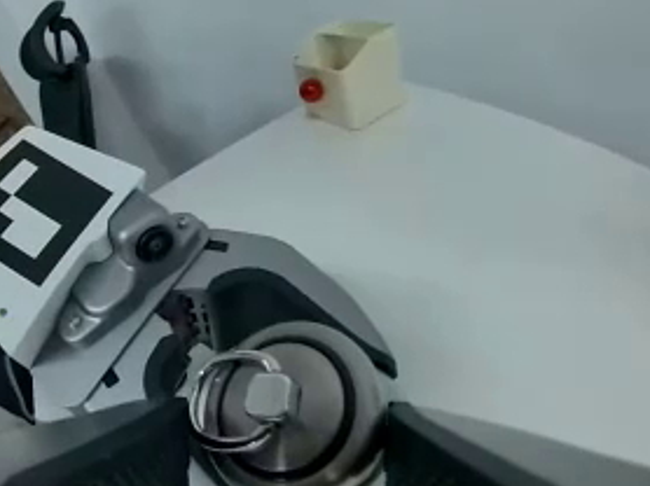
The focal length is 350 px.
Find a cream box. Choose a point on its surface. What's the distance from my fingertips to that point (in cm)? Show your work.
Where the fingertips would meet: pixel (272, 400), depth ≈ 10.7 cm
Cream box: pixel (351, 73), depth ≈ 39.9 cm
Forward = object depth − fingertip depth = 39.9 − 10.7 = 29.2 cm
Right of the fingertips ≈ 7.6 cm
Down from the fingertips ≈ -24.6 cm
Straight-line distance = √(forward² + right² + down²) = √(29.2² + 7.6² + (-24.6)²) = 38.9 cm
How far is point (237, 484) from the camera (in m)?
0.085
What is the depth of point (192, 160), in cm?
122.8
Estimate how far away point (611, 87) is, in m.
0.459
